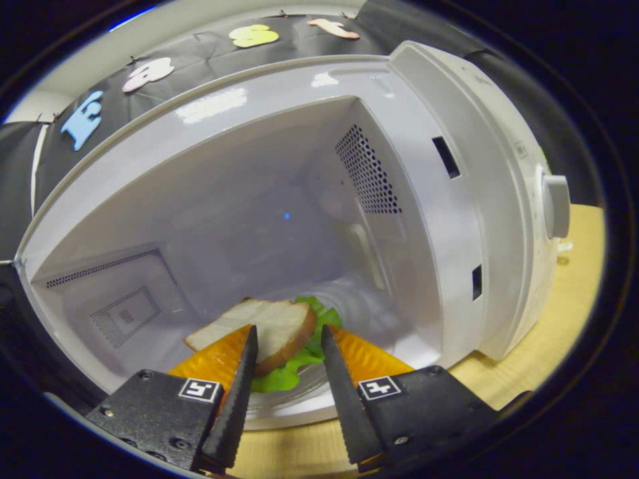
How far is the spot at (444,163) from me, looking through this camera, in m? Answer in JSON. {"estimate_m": 0.088}
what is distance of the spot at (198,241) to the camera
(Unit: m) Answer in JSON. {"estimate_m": 0.290}
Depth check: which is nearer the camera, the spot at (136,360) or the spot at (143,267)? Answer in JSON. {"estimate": "spot at (136,360)"}
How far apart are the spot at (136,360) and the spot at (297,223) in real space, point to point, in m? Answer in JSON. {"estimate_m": 0.299}
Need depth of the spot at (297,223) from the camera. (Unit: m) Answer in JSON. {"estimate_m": 0.315}
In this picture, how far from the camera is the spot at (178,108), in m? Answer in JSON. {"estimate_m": 0.059}
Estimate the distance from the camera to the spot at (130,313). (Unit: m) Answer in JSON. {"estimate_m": 0.160}
